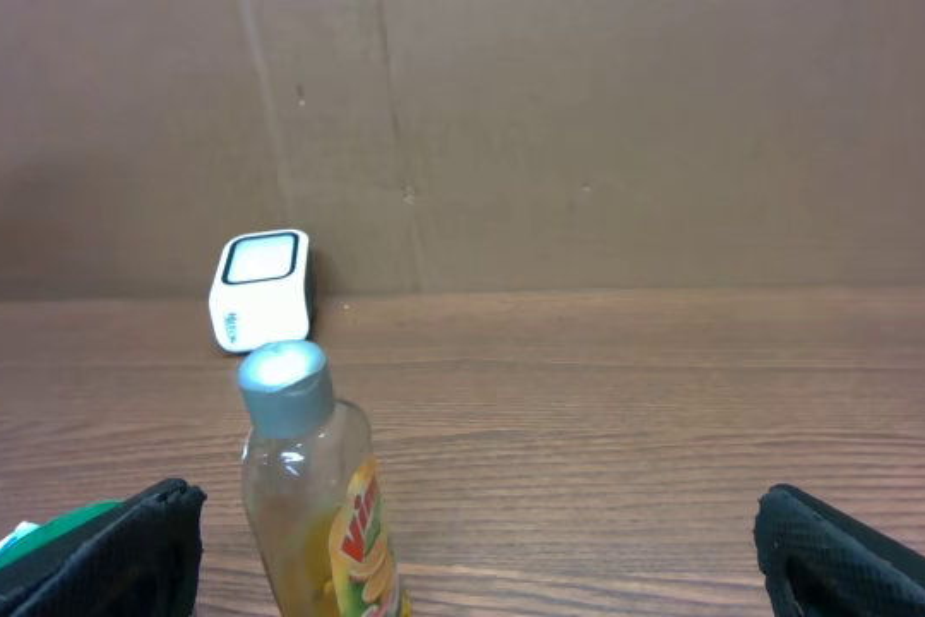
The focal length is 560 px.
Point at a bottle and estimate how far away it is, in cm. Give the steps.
Position in the image: (312, 496)
Edge pixels: (243, 501), (375, 471)
Size in the image = √((375 - 243)² + (501 - 471)²) = 135 px
True size ≈ 4.9 cm
Distance = focal length · true size / size in the image = 560 · 4.9 / 135 = 20.3 cm
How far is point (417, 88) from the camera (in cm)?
56.3
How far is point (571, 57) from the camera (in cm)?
53.4
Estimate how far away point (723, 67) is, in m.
0.52
